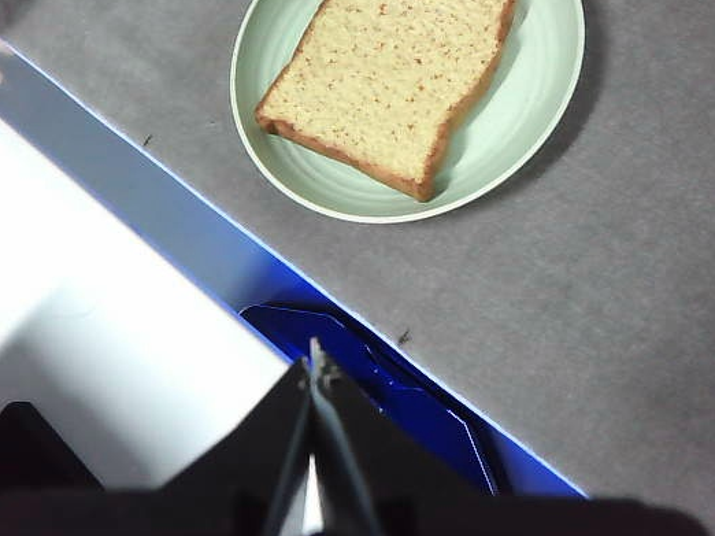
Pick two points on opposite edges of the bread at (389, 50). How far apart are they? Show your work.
Real size ≈ 11.3 cm
Edge pixels: (315, 13), (481, 95)
Size in pixels = √((481 - 315)² + (95 - 13)²) = 185 px
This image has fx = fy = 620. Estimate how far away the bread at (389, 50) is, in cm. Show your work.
Distance from the camera = focal length × real size / size in pixels = 620 × 11.3 / 185 = 37.9 cm
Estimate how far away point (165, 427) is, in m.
0.367
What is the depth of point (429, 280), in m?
0.340
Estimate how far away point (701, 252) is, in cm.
29.9
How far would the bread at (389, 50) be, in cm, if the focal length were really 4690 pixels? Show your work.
Distance from the camera = focal length × real size / size in pixels = 4690 × 11.3 / 185 = 286.5 cm
